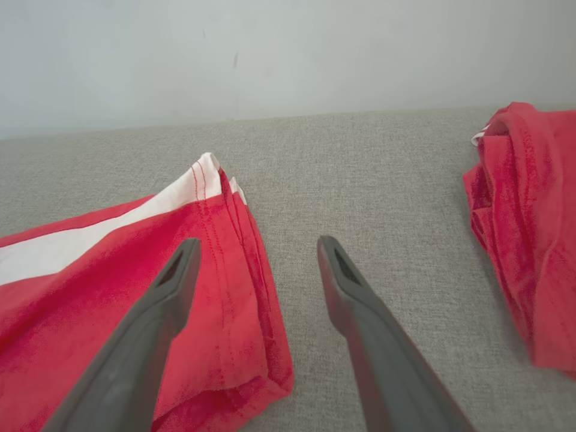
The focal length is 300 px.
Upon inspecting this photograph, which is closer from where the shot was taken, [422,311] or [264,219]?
[422,311]

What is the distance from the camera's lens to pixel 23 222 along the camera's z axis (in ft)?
0.792

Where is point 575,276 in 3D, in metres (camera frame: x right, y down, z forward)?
(0.117, 0.025, 0.122)

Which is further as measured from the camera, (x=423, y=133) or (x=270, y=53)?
(x=270, y=53)

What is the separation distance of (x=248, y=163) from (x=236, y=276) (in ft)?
0.374

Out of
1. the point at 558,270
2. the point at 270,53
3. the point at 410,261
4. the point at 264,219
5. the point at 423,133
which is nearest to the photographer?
the point at 558,270

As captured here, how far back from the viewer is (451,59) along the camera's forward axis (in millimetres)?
378

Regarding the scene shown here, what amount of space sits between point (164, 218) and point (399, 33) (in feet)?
1.140

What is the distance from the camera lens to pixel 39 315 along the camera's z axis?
15.7 cm

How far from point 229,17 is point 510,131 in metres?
0.334

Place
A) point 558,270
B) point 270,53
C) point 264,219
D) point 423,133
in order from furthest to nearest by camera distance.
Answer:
point 270,53 > point 423,133 > point 264,219 > point 558,270

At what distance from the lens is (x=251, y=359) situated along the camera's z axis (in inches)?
5.27

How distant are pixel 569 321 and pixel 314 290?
0.348 ft

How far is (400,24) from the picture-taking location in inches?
14.07

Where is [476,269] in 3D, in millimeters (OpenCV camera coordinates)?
(99, 28, 159)

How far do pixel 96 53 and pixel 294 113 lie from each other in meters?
0.291

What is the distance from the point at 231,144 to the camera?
278 mm

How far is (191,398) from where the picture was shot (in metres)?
0.126

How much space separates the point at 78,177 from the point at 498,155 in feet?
1.116

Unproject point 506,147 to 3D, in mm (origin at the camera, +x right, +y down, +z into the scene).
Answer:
(117, -36, 166)

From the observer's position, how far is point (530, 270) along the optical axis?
0.133 metres

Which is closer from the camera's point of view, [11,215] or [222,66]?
[11,215]

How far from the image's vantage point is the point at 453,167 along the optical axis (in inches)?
8.42
